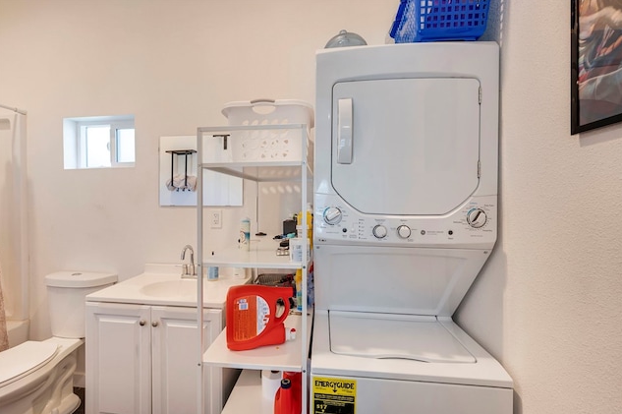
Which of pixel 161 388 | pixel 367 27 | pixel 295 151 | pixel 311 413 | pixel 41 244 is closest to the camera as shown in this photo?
pixel 311 413

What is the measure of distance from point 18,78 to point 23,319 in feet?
6.27

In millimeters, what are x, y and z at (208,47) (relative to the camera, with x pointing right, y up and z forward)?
(-742, 1155, 1825)

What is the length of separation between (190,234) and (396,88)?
5.46 feet

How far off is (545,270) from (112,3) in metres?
3.03

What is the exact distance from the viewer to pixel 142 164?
1.90 m

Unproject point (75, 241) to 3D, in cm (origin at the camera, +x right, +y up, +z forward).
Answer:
(-186, -27, 198)

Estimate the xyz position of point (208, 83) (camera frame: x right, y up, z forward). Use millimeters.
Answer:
(-741, 898, 1824)

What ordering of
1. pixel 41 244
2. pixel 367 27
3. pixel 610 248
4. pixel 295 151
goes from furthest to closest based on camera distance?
pixel 41 244 → pixel 367 27 → pixel 295 151 → pixel 610 248

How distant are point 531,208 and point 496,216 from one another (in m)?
0.14

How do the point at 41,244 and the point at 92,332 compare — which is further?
the point at 41,244

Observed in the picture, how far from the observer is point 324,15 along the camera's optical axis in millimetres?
1712

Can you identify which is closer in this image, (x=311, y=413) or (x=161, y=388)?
(x=311, y=413)

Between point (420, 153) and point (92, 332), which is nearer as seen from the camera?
point (420, 153)

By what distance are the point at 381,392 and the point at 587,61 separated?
3.55 feet

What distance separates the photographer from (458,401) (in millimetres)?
797

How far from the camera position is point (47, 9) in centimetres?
198

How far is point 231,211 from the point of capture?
183cm

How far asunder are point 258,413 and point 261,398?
0.29ft

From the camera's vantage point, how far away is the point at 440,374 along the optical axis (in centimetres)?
81

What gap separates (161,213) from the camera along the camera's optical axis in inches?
74.4

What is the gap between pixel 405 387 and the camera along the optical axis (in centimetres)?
81

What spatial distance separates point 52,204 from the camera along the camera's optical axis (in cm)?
199
